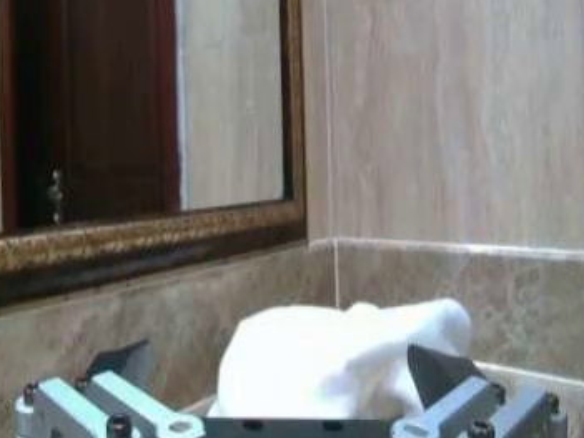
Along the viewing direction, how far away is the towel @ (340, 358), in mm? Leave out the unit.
555

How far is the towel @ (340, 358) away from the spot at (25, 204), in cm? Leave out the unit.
127.7

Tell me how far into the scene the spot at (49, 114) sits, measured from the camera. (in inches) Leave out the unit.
60.1

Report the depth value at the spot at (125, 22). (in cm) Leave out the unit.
134.2

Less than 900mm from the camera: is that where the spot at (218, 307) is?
yes

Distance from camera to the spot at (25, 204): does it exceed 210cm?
no

